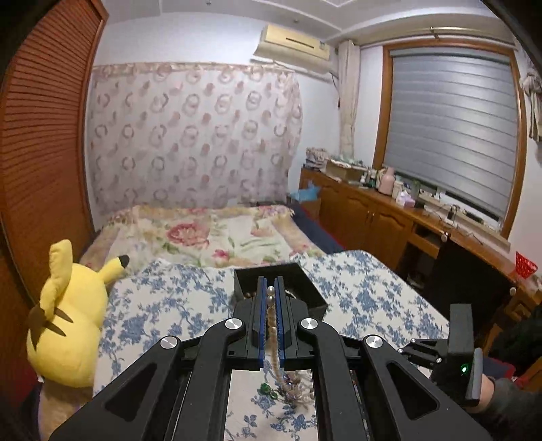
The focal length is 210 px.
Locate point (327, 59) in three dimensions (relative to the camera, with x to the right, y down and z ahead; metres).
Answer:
(0.650, -1.977, 1.737)

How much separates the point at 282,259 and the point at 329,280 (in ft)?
1.862

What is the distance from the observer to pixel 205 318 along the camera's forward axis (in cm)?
32.7

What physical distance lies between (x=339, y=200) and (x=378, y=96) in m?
1.261

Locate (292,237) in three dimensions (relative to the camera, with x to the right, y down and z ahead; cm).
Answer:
(13.1, 4.2, 125.4)

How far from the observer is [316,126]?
2256 mm

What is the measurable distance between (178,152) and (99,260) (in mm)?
1436

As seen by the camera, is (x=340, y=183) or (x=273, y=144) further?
(x=273, y=144)

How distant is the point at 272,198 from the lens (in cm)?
241.2

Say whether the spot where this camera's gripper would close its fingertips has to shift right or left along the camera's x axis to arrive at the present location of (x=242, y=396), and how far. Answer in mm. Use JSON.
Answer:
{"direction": "left", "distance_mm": 37}

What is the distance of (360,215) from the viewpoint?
65.53 inches

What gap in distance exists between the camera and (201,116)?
1.745 meters

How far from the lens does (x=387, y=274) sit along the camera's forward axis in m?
0.498

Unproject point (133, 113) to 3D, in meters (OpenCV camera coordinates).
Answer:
(-1.308, -1.126, 1.437)

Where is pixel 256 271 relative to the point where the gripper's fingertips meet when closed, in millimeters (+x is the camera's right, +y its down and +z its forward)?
(-27, 41, 259)

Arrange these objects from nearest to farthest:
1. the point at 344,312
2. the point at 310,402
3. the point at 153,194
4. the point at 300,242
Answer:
the point at 310,402
the point at 344,312
the point at 300,242
the point at 153,194

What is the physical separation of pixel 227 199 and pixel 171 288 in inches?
76.07

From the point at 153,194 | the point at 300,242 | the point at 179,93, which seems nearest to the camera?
the point at 300,242

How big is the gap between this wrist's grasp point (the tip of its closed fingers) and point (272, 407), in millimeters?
207

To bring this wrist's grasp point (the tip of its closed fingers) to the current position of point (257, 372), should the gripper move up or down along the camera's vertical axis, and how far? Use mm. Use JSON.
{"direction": "down", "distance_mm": 168}

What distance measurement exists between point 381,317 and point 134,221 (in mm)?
1333

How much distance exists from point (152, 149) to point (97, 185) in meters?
0.720

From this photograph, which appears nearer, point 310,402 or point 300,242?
point 310,402

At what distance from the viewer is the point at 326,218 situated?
207.5 cm

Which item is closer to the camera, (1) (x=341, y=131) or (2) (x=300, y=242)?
(2) (x=300, y=242)

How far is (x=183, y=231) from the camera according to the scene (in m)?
1.179

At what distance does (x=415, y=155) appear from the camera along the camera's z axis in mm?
1501
